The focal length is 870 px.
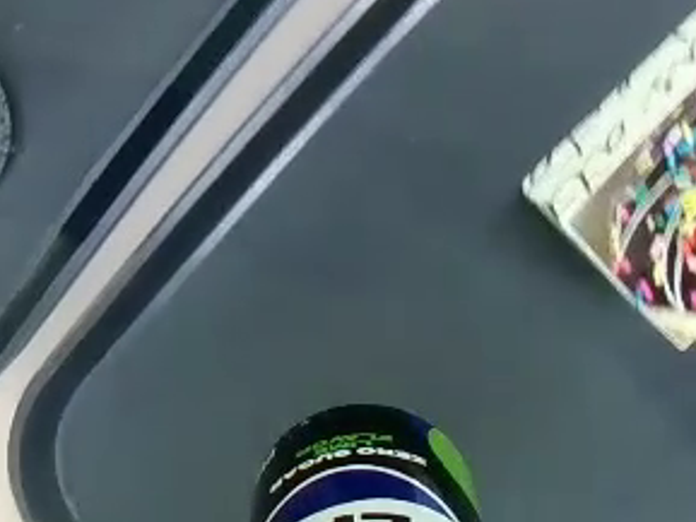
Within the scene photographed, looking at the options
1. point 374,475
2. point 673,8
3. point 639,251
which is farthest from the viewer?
point 673,8

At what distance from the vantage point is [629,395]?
0.292 m

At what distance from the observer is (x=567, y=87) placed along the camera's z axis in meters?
0.267

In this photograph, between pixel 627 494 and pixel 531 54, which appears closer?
pixel 531 54

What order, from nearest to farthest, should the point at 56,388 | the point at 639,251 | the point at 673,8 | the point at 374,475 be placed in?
the point at 374,475
the point at 639,251
the point at 673,8
the point at 56,388

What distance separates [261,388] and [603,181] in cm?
13.1

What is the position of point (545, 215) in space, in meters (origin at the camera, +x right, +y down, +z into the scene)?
(0.063, -0.015, 0.276)

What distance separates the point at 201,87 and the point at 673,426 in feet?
0.655

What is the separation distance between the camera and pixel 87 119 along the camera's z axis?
0.876ft

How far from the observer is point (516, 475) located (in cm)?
29.8

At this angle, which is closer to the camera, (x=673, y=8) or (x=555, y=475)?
(x=673, y=8)

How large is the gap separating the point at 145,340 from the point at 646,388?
6.81 inches

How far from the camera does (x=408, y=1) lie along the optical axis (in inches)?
10.25

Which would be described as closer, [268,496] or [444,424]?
[268,496]

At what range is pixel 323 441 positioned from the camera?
17.4 centimetres

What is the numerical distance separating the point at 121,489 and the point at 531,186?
0.176 metres

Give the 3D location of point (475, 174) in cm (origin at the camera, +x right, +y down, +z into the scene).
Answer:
(4.0, -2.8, 27.3)

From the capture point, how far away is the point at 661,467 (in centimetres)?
29.9

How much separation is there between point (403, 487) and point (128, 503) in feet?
0.577

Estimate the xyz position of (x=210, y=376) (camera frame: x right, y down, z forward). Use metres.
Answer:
(-0.046, 0.038, 0.287)

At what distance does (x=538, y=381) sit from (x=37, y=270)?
17.3cm

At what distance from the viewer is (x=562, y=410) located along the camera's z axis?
293 mm

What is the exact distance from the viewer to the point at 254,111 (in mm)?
268
